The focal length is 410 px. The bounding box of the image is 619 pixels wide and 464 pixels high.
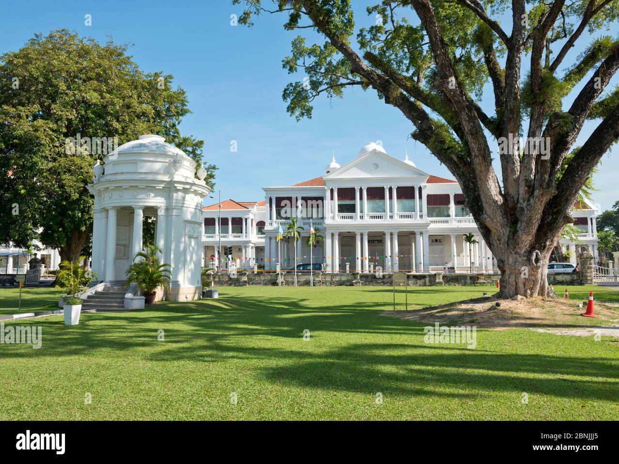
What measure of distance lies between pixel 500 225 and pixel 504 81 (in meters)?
5.05

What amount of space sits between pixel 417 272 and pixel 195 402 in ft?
116

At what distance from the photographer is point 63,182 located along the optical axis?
19976mm

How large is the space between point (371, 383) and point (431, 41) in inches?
381

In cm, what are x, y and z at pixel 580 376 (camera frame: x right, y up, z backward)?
(358, -191, -546)

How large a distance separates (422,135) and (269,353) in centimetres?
875

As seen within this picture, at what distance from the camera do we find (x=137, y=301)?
46.9 feet

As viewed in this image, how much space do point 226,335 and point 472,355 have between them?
4.99 metres

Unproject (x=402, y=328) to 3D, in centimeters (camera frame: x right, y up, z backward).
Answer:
(222, -231, -986)

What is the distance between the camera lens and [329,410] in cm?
423

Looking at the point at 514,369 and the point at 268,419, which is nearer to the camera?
the point at 268,419

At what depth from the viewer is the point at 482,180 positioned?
466 inches

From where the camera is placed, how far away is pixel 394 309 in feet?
45.6

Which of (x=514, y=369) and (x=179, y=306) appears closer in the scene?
(x=514, y=369)

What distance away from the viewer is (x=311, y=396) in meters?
4.67

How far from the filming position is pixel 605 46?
11739 millimetres

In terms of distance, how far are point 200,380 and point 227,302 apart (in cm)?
1119

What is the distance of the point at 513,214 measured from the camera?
12.0 meters

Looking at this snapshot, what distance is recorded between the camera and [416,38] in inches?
553

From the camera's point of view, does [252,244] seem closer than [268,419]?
No

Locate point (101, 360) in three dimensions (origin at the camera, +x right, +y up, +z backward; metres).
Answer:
(-3.31, -2.05, -6.54)
